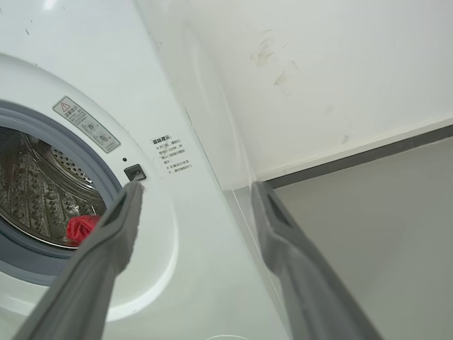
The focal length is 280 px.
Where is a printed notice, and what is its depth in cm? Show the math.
Position in the image: (170, 147)
Endpoints: (164, 136), (180, 172)
Size in pixels = √((180 - 164)² + (172 - 136)²) = 39 px
Physical size ≈ 4.6 cm
Distance from the camera = focal length × physical size / size in pixels = 280 × 4.6 / 39 = 33.0 cm
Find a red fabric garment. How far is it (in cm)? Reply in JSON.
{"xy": [80, 225], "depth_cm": 59.3}
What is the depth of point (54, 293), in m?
0.065
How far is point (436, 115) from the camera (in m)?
0.816
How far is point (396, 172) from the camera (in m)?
0.828
